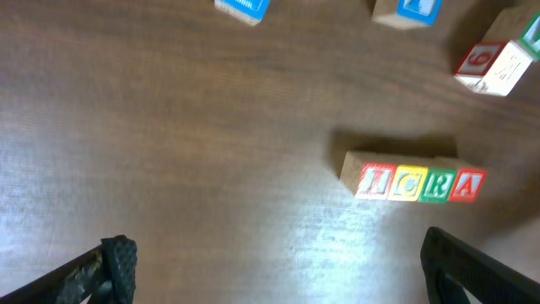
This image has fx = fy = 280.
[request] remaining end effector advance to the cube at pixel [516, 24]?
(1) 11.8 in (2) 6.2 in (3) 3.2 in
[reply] 2
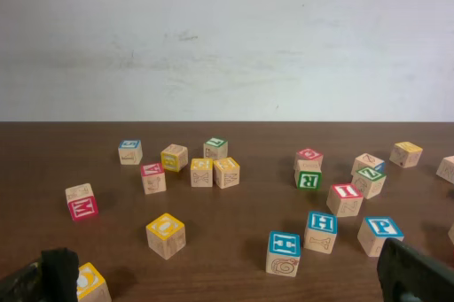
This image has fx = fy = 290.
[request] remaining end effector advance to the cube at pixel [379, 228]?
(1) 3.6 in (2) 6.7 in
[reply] 2
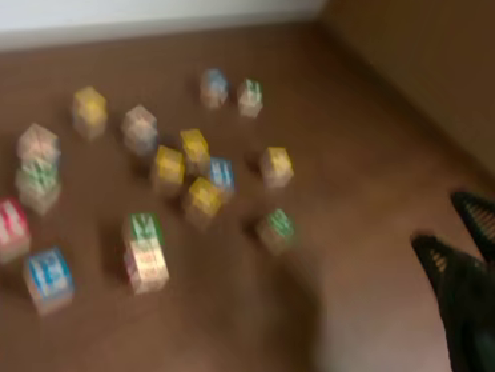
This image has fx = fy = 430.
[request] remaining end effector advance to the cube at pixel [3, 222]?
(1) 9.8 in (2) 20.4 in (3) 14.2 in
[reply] 1
